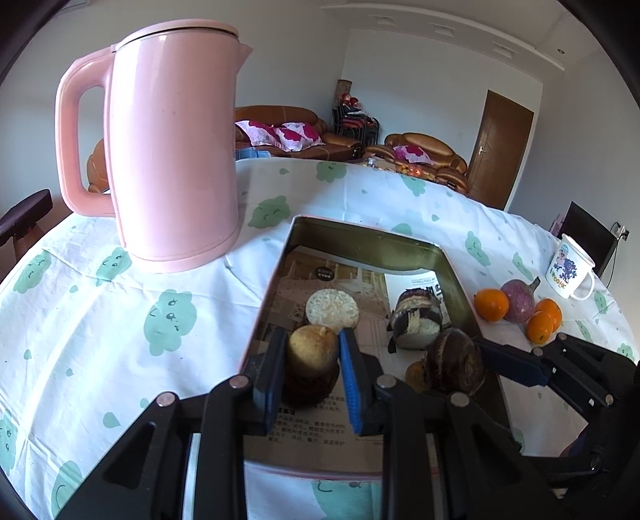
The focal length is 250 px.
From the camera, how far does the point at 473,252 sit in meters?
0.33

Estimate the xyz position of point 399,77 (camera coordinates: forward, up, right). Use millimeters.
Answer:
(2943, 3304, 1460)

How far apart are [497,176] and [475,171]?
42.2 centimetres

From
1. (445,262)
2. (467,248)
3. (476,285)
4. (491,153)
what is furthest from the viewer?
(491,153)

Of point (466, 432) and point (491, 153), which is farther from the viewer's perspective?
point (491, 153)

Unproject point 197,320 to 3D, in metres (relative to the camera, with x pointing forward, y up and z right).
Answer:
(0.168, -0.035, -0.088)

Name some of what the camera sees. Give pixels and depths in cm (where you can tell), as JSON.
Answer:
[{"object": "dark brown fruit", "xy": [308, 384], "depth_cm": 11.8}, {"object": "tall pink kettle", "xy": [172, 152], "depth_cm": 15.2}, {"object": "small tan round fruit", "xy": [313, 348], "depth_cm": 10.5}, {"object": "metal tray", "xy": [360, 236], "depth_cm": 23.0}, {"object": "white printed mug", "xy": [567, 272]}]

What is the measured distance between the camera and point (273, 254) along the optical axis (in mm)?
246

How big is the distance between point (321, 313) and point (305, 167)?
0.834 feet

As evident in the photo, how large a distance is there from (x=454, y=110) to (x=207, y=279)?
4.43 meters

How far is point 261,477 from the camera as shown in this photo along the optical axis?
94 mm

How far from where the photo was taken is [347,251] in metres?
0.24

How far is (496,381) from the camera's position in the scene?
10.8 centimetres

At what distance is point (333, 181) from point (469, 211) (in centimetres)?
23.5

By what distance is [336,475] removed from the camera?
0.07 metres

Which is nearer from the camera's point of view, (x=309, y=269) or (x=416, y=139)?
(x=309, y=269)

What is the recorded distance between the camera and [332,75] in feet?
10.45

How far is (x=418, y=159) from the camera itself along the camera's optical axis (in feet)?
9.44
